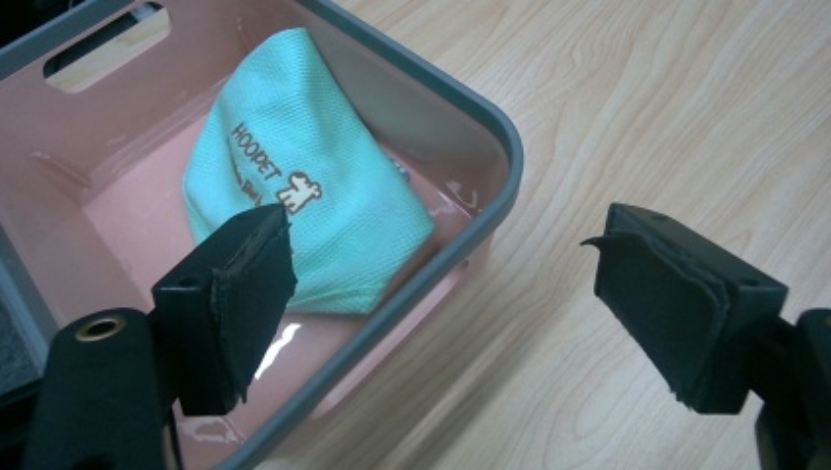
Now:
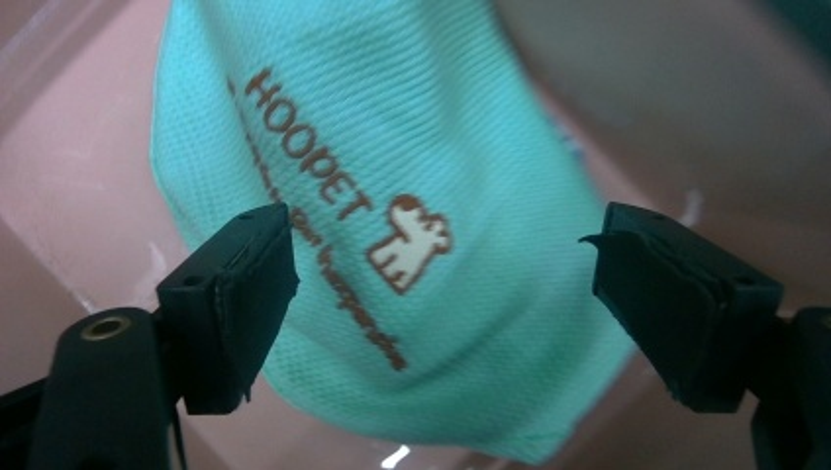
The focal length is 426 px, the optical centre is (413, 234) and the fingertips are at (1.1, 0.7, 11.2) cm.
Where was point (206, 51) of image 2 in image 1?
[218, 129]
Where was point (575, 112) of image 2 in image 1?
[404, 156]
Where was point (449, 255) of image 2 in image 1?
[319, 199]
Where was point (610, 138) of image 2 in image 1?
[421, 163]
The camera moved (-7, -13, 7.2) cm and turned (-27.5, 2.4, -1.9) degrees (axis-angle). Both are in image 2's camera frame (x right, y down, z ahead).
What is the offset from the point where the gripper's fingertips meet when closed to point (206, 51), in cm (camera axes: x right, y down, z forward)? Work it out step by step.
Same point in image 1: (218, 129)
Lens distortion: small
Corrected for the turn = (218, 129) rotated by (27.5, -2.4, 1.9) degrees = (141, -158)
Parallax in y = -158 − 51 = -209 px
Pixels from centre = -158 − 234 = -392 px
Depth = (focal length × move down − pixels from centre × move ahead) / parallax = (426 × (-13) − (-392) × 7.2) / (-209) = (-5538 − (-2822.4)) / (-209) = -2715.6 / (-209) = 13.0 cm
Right of the camera = (x − centre x) × depth / focal length = (206 − 413) × 13.0 / 426 = -6.3 cm
Down from the camera = (y − centre y) × depth / focal length = (51 − 234) × 13.0 / 426 = -5.6 cm
Offset = (right, down, depth) − fingertips = (-6.3, -5.6, 13.0) − (1.1, 0.7, 11.2) = (-7.4, -6.3, 1.8) cm
If I closed now, would that point be between the fingertips? no
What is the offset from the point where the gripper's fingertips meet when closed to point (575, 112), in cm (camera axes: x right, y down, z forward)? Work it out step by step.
Same point in image 1: (404, 156)
Lens distortion: small
Corrected for the turn = (404, 156) rotated by (27.5, -2.4, 1.9) degrees = (389, -98)
Parallax in y = -98 − 112 = -210 px
Pixels from centre = -98 − 234 = -332 px
Depth = (focal length × move down − pixels from centre × move ahead) / parallax = (426 × (-13) − (-332) × 7.2) / (-210) = (-5538 − (-2390.4)) / (-210) = -3147.6 / (-210) = 15.0 cm
Right of the camera = (x − centre x) × depth / focal length = (575 − 413) × 15.0 / 426 = 5.7 cm
Down from the camera = (y − centre y) × depth / focal length = (112 − 234) × 15.0 / 426 = -4.3 cm
Offset = (right, down, depth) − fingertips = (5.7, -4.3, 15.0) − (1.1, 0.7, 11.2) = (4.6, -5.0, 3.8) cm
If I closed now, would that point be between the fingertips? no
